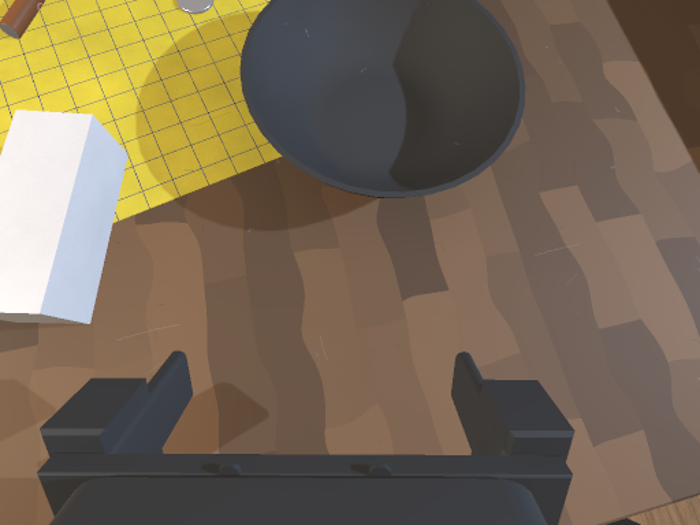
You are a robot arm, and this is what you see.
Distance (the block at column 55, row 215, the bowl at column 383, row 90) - 18.4 cm
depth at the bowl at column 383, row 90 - 22.6 cm
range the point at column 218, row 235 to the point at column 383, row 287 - 9.3 cm
